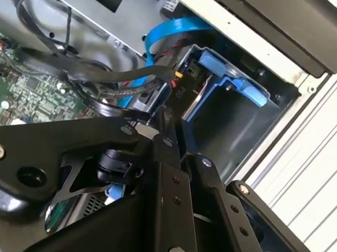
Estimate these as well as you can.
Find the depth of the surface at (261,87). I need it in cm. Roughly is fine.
Approx. 17 centimetres.
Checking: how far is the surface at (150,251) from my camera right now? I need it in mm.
Approx. 66 millimetres.
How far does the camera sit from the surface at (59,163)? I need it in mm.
Approx. 81 millimetres.
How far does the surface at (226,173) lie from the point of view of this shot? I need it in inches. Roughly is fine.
Approx. 7 inches.
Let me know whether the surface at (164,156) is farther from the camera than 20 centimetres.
No.
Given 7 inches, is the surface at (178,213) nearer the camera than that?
Yes.
